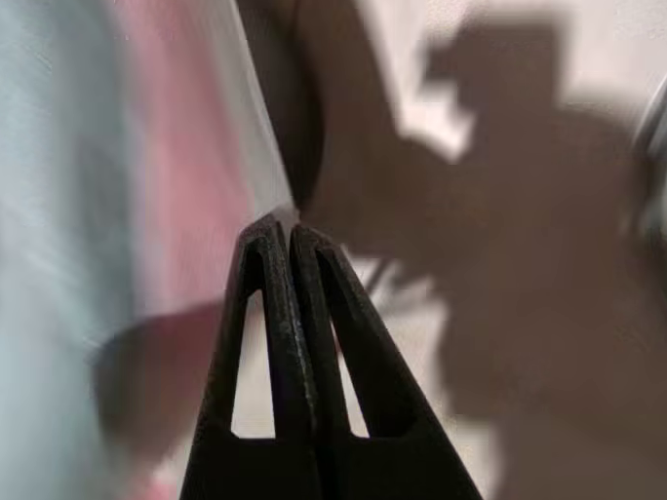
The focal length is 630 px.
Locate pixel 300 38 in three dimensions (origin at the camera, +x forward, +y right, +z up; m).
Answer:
(0.342, -0.018, 0.113)

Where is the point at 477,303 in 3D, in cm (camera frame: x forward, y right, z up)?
(35.6, 7.7, -2.9)

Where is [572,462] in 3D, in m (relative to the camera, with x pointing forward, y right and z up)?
(0.364, 0.130, -0.117)

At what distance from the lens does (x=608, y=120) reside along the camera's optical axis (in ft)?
1.05

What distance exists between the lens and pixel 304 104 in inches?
13.81

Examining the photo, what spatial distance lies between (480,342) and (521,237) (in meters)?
0.06

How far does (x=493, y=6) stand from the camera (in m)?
0.32

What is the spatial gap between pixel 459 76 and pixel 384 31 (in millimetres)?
44

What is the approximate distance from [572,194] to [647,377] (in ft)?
0.34

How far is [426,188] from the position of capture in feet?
1.14

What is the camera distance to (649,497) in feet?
1.18

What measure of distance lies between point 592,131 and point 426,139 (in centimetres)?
7.7

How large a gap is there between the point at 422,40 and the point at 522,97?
57 mm

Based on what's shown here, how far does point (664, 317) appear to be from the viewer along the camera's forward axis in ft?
1.10

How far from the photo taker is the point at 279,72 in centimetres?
35.0

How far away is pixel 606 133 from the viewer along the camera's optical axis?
0.32 metres

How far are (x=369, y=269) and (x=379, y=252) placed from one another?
0.01 metres

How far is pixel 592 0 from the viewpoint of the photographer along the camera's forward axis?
1.014ft
